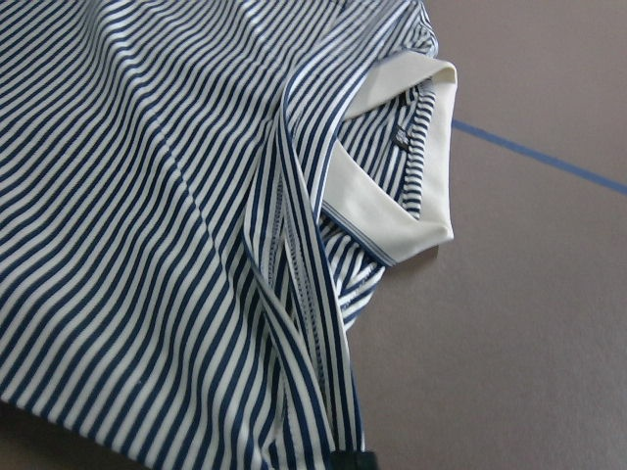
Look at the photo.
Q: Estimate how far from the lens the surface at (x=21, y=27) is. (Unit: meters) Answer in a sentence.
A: The distance between the lens and the surface at (x=21, y=27) is 0.286 m.
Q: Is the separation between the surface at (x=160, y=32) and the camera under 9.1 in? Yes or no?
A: no
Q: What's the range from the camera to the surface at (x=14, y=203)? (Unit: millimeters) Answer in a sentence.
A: The camera sees the surface at (x=14, y=203) at a depth of 213 mm.
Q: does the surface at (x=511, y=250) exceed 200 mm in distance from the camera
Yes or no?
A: yes
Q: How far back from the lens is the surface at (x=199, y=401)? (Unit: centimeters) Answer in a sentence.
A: In this image, the depth of the surface at (x=199, y=401) is roughly 17.5 cm.
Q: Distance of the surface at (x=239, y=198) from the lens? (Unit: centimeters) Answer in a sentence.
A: From where the picture was taken, the surface at (x=239, y=198) is about 23.8 cm away.
